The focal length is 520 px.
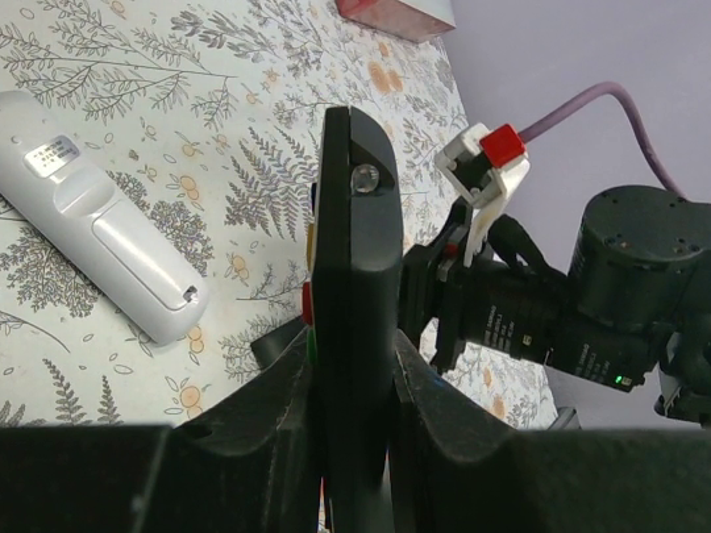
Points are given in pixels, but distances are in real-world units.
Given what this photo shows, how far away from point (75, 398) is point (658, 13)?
79.7cm

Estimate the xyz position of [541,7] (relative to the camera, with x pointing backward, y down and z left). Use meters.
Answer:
(-0.762, -0.384, -0.276)

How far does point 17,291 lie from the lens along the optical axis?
0.232 metres

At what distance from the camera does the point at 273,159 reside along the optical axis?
0.399 meters

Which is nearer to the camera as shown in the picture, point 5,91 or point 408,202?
point 5,91

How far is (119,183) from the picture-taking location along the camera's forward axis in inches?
11.36

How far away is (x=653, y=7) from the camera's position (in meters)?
0.681

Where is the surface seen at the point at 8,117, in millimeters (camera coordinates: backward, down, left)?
(-231, -66, 155)

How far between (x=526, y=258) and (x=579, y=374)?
2.92 inches

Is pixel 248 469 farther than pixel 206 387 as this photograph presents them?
No

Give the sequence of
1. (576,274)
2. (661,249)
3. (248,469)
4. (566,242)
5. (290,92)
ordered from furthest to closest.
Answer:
(566,242)
(290,92)
(576,274)
(661,249)
(248,469)

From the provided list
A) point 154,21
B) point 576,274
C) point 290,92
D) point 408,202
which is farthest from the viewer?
point 408,202

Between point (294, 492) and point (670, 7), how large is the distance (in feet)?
2.707

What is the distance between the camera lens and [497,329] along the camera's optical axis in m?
0.310

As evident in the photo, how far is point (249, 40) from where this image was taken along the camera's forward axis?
419 millimetres

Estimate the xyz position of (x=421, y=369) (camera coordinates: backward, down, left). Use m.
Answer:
(-0.107, 0.021, -0.014)

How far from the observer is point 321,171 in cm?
8.4

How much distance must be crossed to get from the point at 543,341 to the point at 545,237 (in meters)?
0.517

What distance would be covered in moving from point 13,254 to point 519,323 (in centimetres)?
26.4

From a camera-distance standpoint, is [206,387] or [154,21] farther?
[154,21]

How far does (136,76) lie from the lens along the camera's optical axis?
0.318 m

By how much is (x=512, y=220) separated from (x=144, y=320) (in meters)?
0.216

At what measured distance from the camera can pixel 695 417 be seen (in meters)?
0.272
